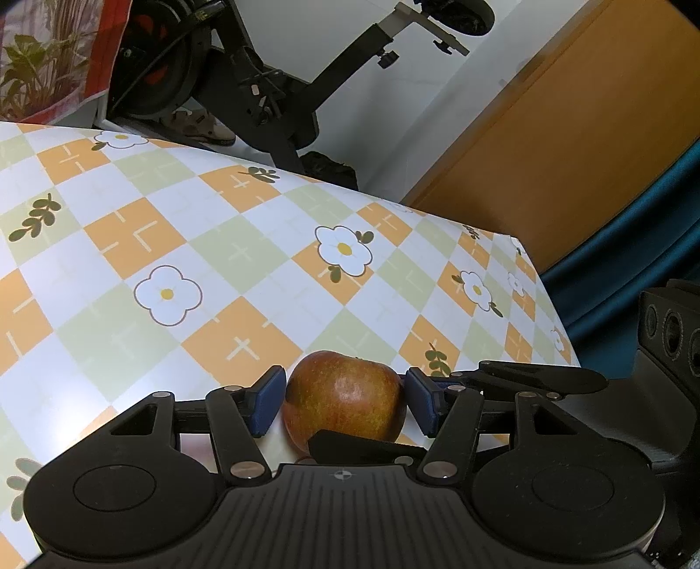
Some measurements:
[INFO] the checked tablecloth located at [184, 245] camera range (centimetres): 19.8
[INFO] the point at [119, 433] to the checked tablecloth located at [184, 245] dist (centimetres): 15.6
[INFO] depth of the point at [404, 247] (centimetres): 32.6
